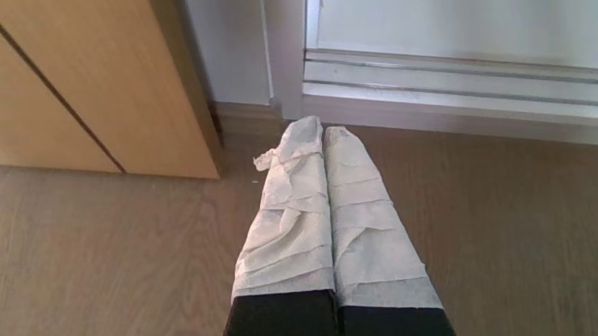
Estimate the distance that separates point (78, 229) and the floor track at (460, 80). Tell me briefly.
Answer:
Best guess: 61.1 cm.
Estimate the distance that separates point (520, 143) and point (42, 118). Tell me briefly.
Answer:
Best guess: 69.5 cm.
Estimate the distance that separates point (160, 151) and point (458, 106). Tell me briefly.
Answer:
Best guess: 43.9 cm.
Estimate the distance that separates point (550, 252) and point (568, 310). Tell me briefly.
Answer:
Best guess: 8.0 cm.
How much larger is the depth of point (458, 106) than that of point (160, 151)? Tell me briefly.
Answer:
Just about 10.5 cm.
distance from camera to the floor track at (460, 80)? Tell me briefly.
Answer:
73.0 cm or so.
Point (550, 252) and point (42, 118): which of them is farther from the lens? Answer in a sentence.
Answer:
Point (550, 252) is the more distant one.
